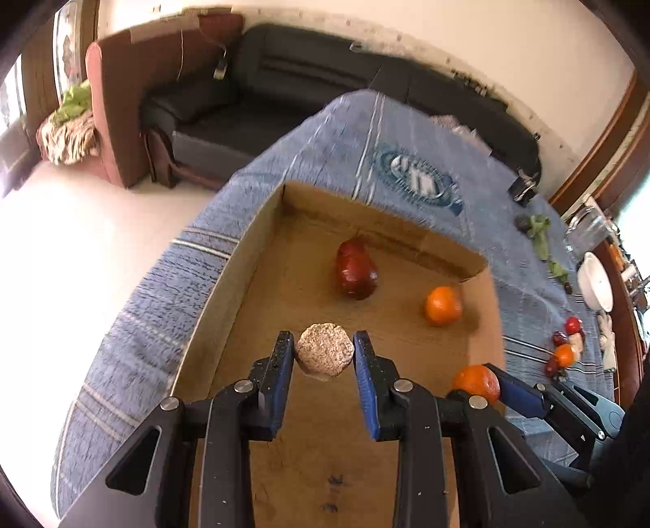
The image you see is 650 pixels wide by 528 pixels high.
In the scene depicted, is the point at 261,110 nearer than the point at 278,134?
No

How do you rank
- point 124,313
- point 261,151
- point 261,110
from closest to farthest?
point 124,313, point 261,151, point 261,110

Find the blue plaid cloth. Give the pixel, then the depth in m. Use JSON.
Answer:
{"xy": [365, 133], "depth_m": 0.342}

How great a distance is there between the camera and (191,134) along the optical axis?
0.827m

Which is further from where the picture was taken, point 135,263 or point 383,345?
point 135,263

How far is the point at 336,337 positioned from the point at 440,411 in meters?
0.059

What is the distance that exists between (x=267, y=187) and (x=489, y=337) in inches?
9.42

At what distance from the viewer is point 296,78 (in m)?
0.980

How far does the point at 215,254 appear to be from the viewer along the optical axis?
17.1 cm

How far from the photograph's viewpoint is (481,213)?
32.3 centimetres

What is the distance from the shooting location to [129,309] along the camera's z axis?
0.444ft

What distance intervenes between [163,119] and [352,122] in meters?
1.012

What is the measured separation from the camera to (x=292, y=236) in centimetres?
20.1

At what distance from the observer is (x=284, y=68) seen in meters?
0.958

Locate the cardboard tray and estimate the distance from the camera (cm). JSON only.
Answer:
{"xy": [228, 284], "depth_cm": 13.8}

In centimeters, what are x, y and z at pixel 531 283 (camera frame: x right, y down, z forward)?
(30.2, 1.6, 26.9)

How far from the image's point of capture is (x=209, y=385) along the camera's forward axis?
12.6 cm

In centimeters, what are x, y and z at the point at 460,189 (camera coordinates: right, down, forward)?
(21.8, -13.3, 34.1)
